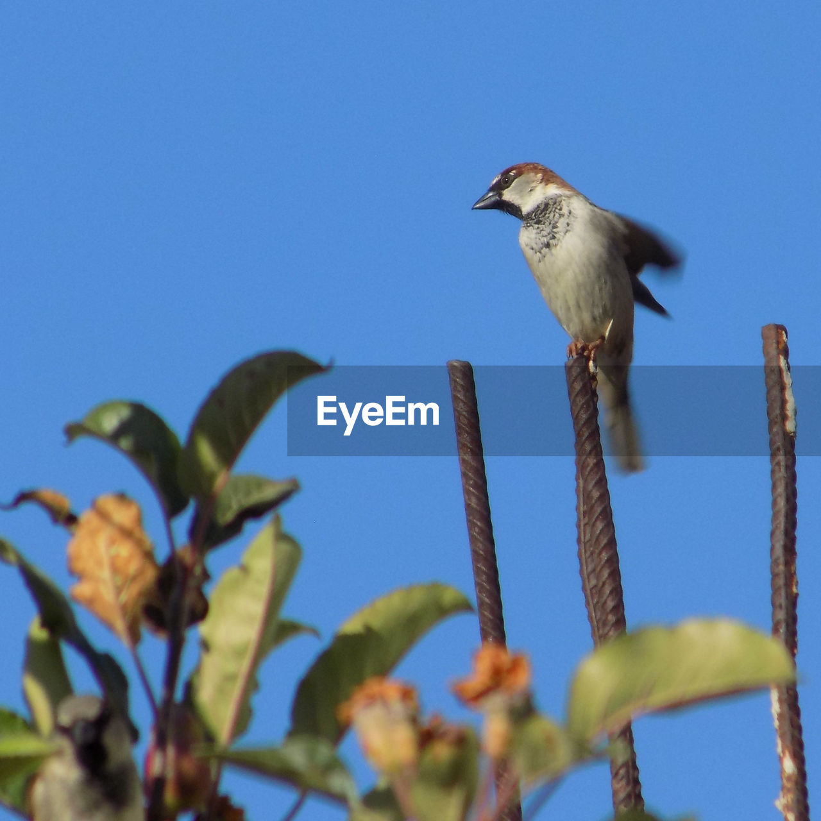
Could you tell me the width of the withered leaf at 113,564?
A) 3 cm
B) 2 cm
A) 3 cm

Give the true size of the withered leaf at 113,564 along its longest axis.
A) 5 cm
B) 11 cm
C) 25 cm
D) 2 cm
A) 5 cm

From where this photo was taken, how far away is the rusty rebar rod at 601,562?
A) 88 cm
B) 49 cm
A) 88 cm

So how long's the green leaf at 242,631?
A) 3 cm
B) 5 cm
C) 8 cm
C) 8 cm

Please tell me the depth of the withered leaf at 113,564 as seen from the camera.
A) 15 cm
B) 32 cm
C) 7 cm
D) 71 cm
D) 71 cm

